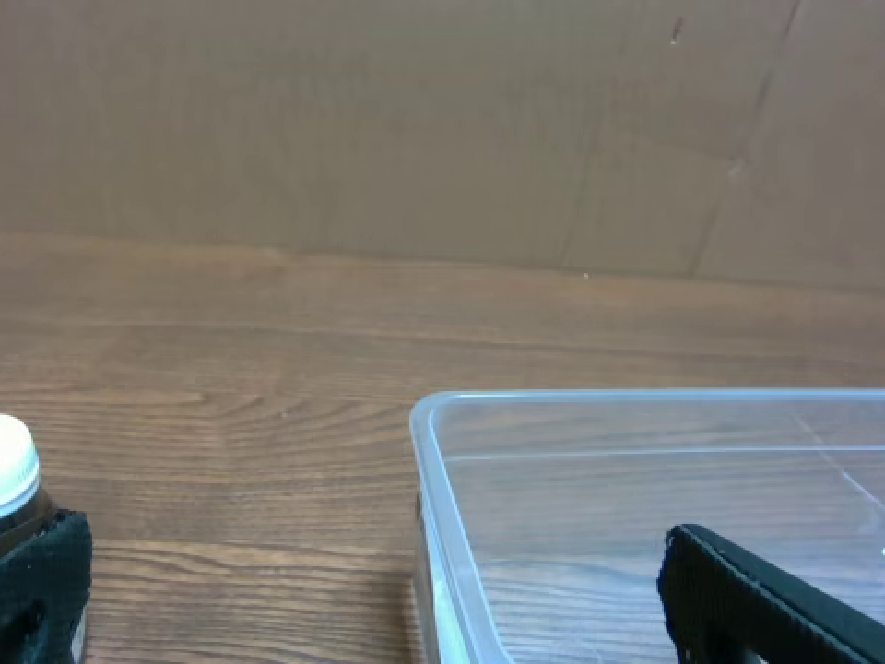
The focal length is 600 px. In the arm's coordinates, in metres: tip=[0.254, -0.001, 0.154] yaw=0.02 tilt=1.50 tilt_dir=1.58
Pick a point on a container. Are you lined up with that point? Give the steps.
Container: at (812, 471)
Spot straight below the gripper: below the image
Error right in the image ≈ 0.234 m
Error up in the image ≈ 0.161 m
Image right, in the arm's axes = (cos(yaw), sin(yaw)) = (cos(0.02), sin(0.02)) = (1.000, 0.020)
Image up, in the arm's axes = (-sin(yaw), cos(yaw)) = (-0.020, 1.000)
Move = error right · image right + error up · image up = 0.234 · (1.000, 0.020) + 0.161 · (-0.020, 1.000) = (0.231, 0.166) m
New position = tip + move = (0.254, -0.001) + (0.231, 0.166) = (0.485, 0.165) m
Length of the move = √(0.231² + 0.166²) = 0.284 m
Lined up (within 0.02 m)? 0.284 ≥ 0.02, so no
